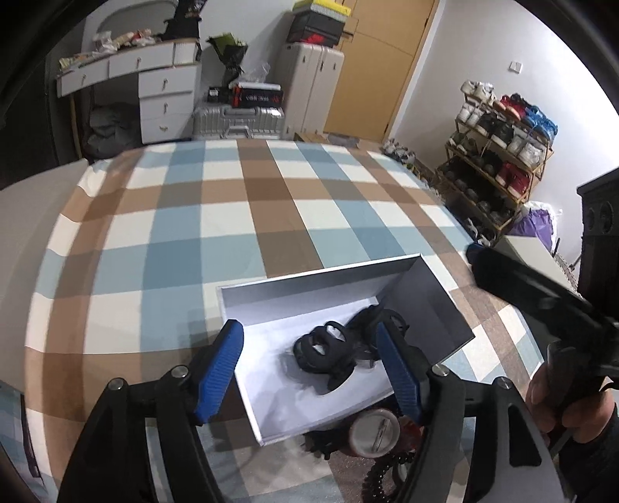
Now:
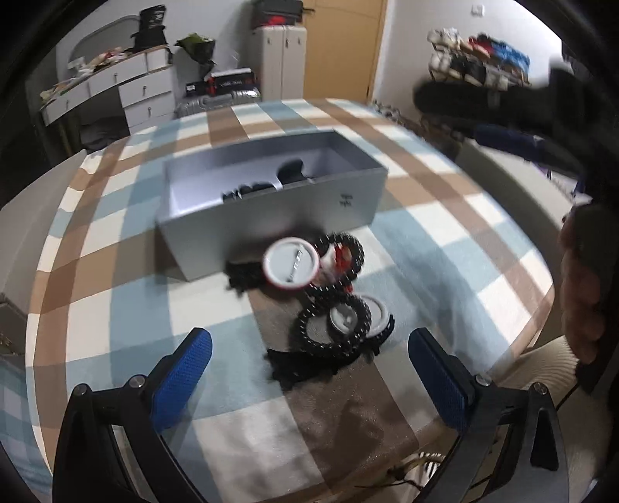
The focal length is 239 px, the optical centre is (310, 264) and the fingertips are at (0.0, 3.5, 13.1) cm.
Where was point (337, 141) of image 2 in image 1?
[416, 266]
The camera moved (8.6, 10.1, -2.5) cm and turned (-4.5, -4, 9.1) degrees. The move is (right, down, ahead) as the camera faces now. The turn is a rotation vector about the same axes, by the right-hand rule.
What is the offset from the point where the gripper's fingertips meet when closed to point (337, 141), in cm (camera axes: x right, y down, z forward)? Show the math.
Match in image 1: (416, 266)
Lens distortion: significant, but it mostly cancels in the depth
With the camera's turn undone = (416, 266) rotated by (4.5, 4, -9.1) degrees = (435, 228)
Disparity in x = 435 - 337 = 98 px
Pixels from centre = 435 - 310 = 125 px
Depth = (focal length * move right - pixels from centre * move ahead) / disparity = (239 * 8.6 - 125 * (-2.5)) / 98 = (2055.4 - (-312.5)) / 98 = 2367.9 / 98 = 24.2 cm
Right of the camera: about 3.1 cm
Down from the camera: about -13.8 cm
From the fingertips = (right, down, depth) - fingertips = (3.1, -13.8, 24.2) - (0.0, 3.5, 13.1) = (3.1, -17.3, 11.1) cm
Between the fingers? no
